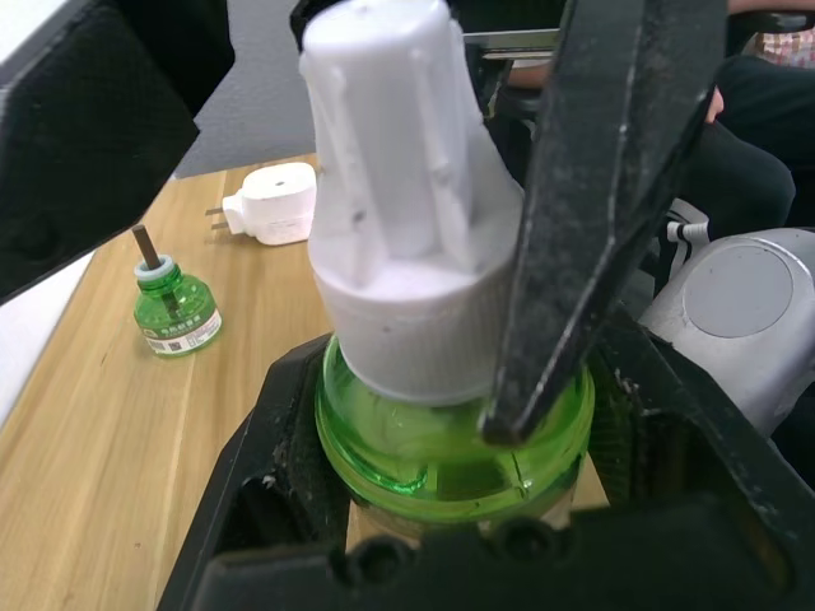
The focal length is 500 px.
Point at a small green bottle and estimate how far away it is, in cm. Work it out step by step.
Position in the image: (176, 312)
Edge pixels: (135, 306), (190, 275)
Size in pixels = √((190 - 135)² + (306 - 275)²) = 63 px
Physical size ≈ 3.3 cm
Depth = focal length × physical size / size in pixels = 500 × 3.3 / 63 = 26.2 cm
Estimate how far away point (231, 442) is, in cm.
6.8
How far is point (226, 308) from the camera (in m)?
0.315
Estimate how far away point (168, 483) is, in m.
0.220
